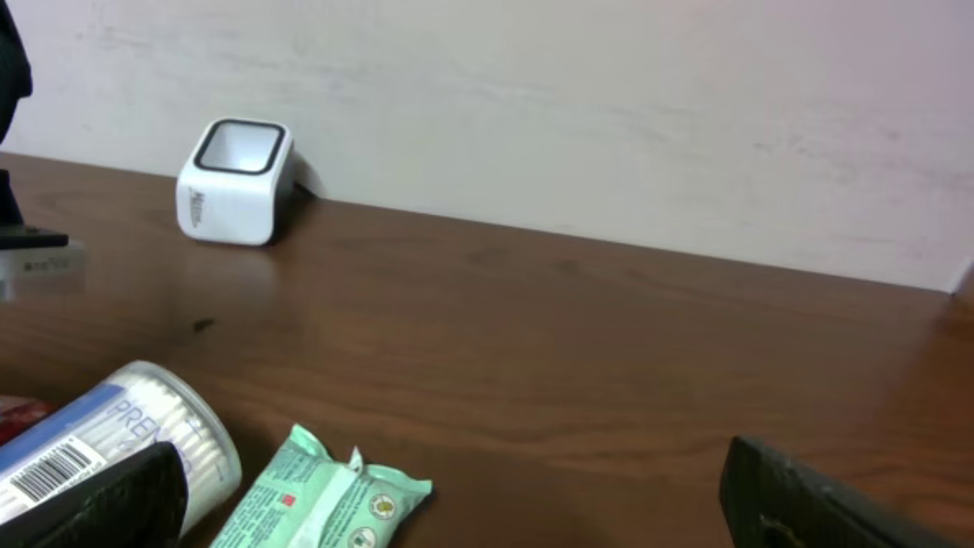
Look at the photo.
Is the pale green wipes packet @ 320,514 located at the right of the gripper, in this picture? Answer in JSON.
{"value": false}
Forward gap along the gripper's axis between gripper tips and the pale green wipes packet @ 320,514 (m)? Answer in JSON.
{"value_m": 0.101}
